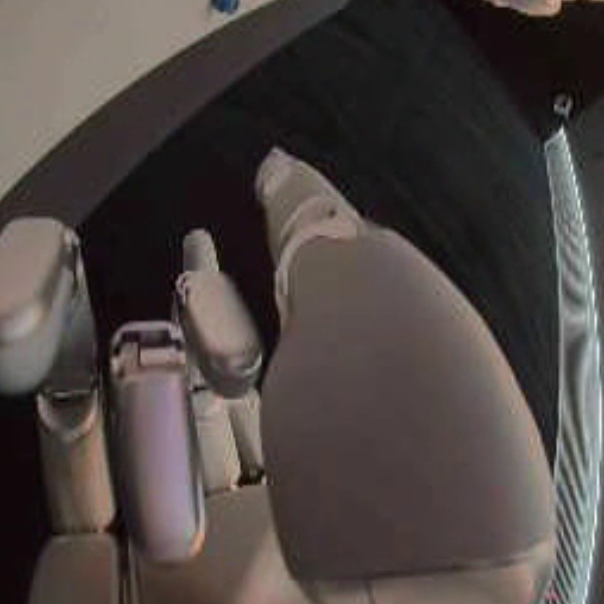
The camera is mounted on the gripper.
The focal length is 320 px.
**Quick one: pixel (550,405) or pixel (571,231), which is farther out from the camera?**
Pixel (571,231)

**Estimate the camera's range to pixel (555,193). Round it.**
1.8 metres

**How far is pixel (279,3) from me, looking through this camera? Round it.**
0.4 metres

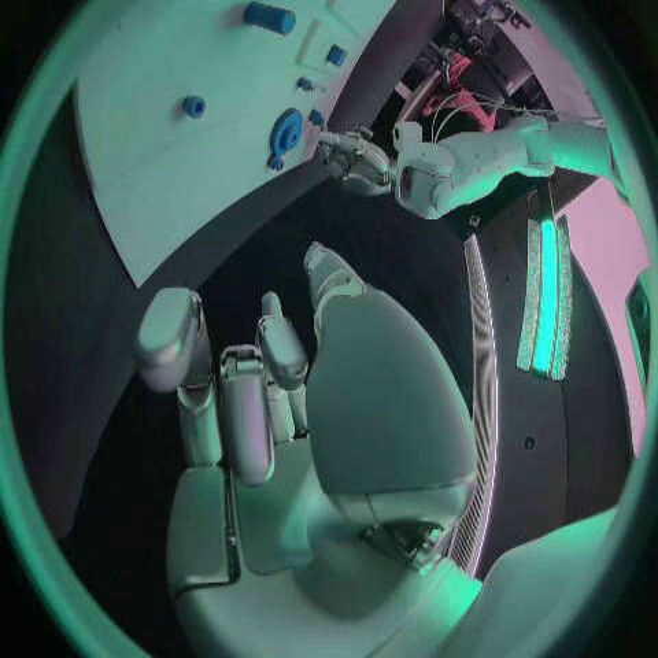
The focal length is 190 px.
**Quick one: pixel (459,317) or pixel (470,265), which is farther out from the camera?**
Pixel (470,265)

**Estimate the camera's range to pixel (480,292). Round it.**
1.6 metres

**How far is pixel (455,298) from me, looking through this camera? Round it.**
1.5 metres

